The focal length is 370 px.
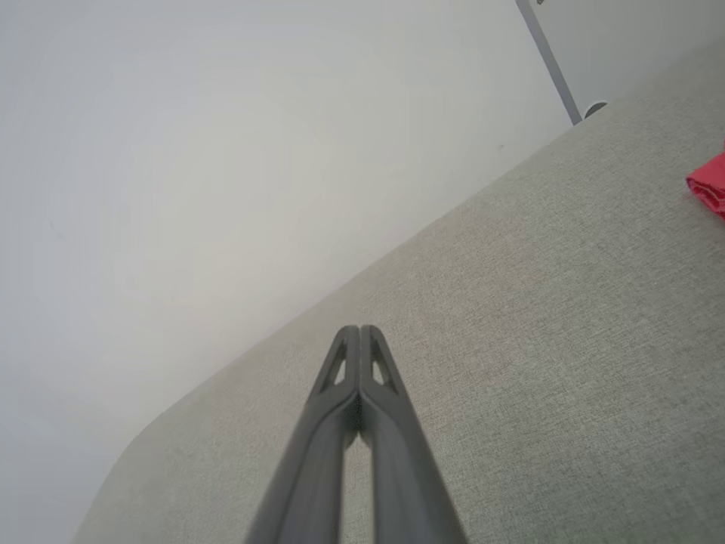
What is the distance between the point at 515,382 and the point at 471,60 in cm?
49.2

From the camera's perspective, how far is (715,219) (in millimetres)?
193

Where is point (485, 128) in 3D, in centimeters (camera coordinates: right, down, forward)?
(18.4, -21.3, 57.3)

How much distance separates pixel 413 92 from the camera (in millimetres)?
550

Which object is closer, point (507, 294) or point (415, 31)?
point (507, 294)

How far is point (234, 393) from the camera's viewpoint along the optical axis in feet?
1.484

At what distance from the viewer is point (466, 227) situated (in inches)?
14.36

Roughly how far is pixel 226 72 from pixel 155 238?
285 millimetres

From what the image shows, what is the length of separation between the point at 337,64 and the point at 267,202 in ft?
0.739

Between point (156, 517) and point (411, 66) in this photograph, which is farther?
point (411, 66)

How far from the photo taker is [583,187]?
280 millimetres

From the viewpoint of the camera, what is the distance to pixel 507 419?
0.181 meters

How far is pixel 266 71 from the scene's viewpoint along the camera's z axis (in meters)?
0.534

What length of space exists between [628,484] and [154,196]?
674 millimetres

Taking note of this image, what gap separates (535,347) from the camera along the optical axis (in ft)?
0.660

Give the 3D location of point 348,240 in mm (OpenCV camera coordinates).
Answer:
(-24, -55, 650)

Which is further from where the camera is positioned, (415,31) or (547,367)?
(415,31)

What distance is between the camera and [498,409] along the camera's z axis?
0.189 meters

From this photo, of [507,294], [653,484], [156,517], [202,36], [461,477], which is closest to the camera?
[653,484]

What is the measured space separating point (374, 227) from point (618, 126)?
38.3 cm

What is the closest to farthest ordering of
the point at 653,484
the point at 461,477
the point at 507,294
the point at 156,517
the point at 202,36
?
the point at 653,484, the point at 461,477, the point at 507,294, the point at 156,517, the point at 202,36

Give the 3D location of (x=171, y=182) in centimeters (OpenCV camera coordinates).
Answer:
(-30.3, -14.2, 59.7)

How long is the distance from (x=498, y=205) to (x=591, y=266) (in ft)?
0.485
